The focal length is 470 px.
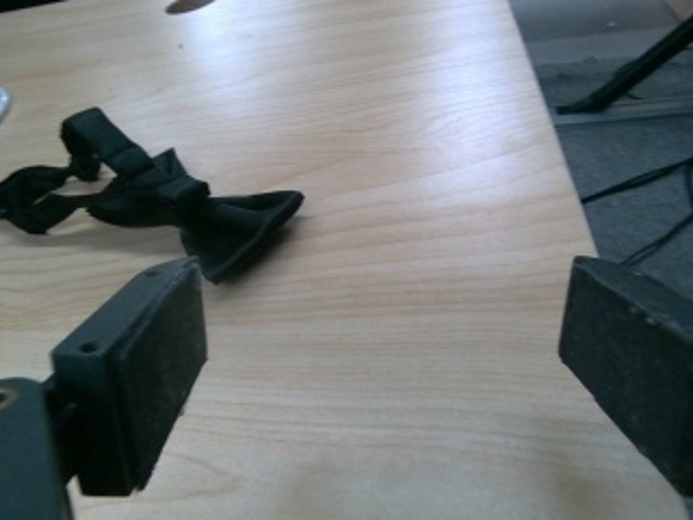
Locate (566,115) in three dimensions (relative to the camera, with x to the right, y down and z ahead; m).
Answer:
(0.590, -0.387, 1.261)

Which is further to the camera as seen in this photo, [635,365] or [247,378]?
[247,378]

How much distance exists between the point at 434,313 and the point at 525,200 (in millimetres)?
59

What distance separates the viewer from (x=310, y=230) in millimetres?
181

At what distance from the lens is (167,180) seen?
18.3 centimetres

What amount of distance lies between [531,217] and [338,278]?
7.0 centimetres

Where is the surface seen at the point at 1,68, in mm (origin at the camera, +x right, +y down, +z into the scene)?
(-286, -159, 385)

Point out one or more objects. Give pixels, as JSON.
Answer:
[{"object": "bow tie", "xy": [148, 196]}]

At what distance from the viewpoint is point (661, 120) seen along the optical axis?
117.1cm

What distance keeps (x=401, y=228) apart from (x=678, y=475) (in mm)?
116

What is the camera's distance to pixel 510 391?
12.5 cm

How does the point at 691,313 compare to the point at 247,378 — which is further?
the point at 247,378

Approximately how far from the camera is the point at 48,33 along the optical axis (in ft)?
1.402

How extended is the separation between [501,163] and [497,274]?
0.057 m

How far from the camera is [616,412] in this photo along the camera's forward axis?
0.081m

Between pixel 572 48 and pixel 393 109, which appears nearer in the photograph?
pixel 393 109

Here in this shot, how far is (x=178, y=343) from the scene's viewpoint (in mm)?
85

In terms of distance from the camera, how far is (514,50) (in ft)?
0.799
